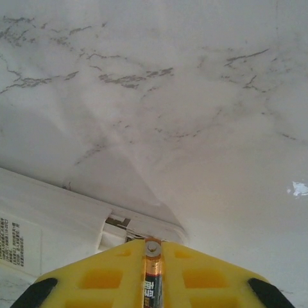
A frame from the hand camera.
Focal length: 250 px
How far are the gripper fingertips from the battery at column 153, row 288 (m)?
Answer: About 0.020 meters
